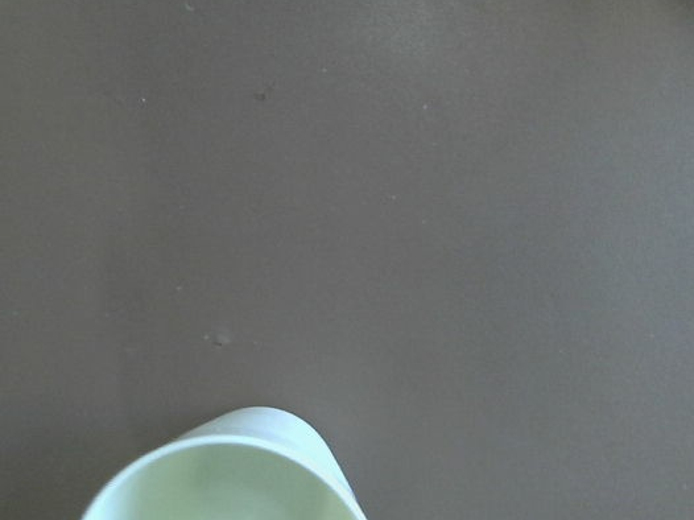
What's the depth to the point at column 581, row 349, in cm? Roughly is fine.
23 centimetres
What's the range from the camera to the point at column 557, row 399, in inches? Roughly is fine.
9 inches
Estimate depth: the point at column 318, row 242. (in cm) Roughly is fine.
23 centimetres
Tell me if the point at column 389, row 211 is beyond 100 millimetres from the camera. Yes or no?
Yes
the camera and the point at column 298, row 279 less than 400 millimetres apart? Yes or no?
Yes
